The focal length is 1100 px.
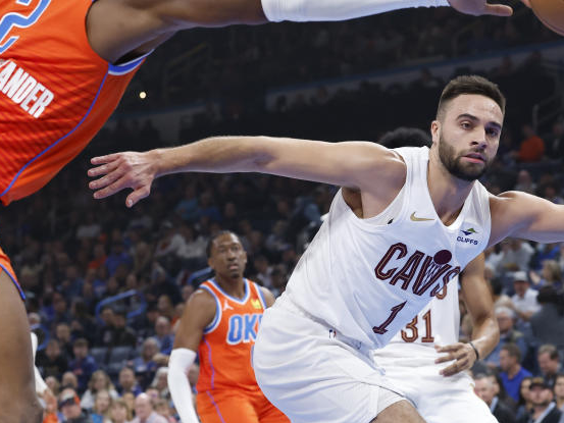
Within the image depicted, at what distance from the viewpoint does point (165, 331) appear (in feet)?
51.6

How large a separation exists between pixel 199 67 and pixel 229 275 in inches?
746

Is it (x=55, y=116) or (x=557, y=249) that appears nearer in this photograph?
(x=55, y=116)

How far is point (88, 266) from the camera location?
21962 millimetres

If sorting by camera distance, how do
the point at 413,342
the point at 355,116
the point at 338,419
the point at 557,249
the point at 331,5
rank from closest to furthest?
the point at 331,5, the point at 338,419, the point at 413,342, the point at 557,249, the point at 355,116

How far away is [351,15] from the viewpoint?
11.1ft

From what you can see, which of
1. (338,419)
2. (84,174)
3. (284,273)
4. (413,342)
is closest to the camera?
(338,419)

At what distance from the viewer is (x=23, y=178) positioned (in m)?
3.65

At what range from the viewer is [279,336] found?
462 cm

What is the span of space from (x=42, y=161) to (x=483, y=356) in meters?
3.06

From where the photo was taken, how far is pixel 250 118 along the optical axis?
921 inches

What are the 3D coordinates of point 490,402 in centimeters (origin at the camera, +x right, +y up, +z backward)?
(200, -184, -1052)

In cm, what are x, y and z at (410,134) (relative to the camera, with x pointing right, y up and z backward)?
(75, 45, -639)

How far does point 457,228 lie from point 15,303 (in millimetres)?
1866

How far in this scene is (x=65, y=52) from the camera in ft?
11.7

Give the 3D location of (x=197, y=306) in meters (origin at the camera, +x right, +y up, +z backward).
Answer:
(-0.59, -0.67, -7.76)

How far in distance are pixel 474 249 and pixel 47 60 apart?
1.96m

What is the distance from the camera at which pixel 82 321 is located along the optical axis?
724 inches

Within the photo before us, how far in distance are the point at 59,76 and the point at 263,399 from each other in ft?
14.6

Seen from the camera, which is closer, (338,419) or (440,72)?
(338,419)

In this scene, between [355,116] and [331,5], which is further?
[355,116]

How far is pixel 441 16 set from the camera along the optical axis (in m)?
23.4

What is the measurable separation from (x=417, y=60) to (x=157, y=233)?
21.7 feet
